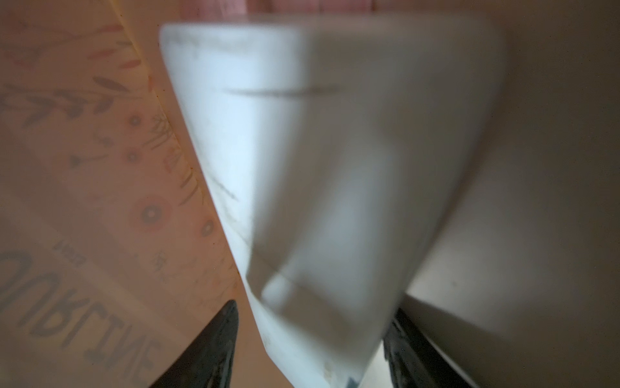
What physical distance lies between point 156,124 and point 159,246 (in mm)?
93

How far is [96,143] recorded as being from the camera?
0.466ft

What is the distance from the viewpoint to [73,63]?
130mm

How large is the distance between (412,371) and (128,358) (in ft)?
0.607

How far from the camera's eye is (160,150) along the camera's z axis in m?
0.177

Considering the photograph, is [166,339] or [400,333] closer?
[400,333]

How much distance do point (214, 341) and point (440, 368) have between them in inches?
2.72

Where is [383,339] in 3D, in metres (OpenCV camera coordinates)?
(0.033, 0.060, 0.093)

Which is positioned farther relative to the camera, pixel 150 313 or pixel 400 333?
pixel 150 313

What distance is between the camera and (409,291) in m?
0.080

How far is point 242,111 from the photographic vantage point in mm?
63

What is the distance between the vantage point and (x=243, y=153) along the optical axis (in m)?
0.072

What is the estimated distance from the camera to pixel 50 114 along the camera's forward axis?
0.406 ft

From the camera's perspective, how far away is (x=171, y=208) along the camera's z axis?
18.9 centimetres

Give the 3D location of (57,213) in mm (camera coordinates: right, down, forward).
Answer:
(-148, 13, 129)

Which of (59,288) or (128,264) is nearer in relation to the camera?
(59,288)

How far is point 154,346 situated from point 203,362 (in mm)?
152

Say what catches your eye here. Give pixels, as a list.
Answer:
- pale blue pencil case (319, 168)
